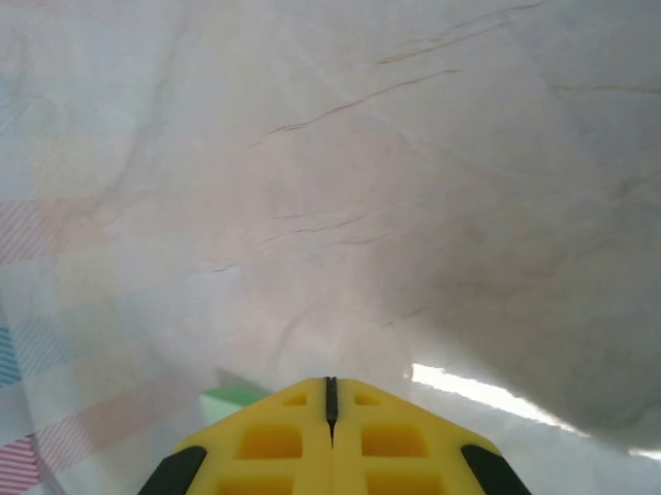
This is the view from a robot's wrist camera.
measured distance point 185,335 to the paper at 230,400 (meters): 0.043
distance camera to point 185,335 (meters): 0.198
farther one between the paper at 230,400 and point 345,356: paper at 230,400
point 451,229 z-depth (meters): 0.096
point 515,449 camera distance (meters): 0.096
